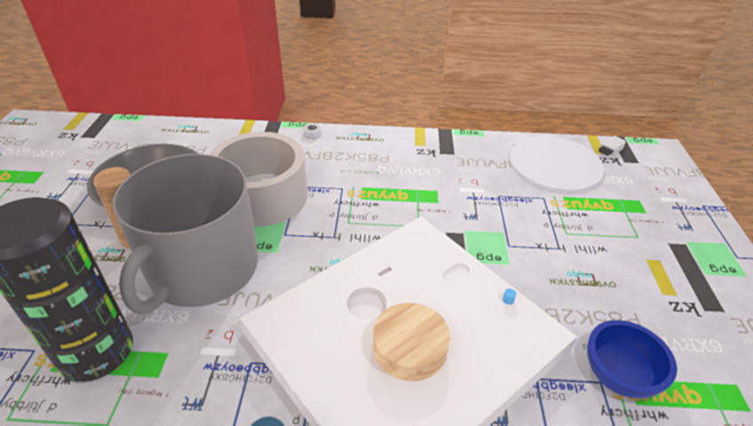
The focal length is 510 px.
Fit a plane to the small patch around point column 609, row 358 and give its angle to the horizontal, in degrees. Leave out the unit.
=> 0
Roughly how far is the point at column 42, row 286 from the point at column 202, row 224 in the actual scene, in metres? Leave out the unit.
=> 0.189
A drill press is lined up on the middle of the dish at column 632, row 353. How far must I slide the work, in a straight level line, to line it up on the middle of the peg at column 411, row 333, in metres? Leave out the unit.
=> 0.161
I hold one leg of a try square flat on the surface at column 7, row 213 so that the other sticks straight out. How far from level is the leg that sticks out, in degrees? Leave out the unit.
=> 90
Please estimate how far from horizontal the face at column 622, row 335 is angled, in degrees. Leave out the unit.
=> 70
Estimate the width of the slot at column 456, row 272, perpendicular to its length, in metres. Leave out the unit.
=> 0.014
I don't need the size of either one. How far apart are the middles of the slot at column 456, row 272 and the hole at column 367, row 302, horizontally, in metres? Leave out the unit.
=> 0.081
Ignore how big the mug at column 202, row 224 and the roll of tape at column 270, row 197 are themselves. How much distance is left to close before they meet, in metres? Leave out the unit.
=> 0.007
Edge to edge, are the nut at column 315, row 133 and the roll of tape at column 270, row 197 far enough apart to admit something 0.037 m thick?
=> yes
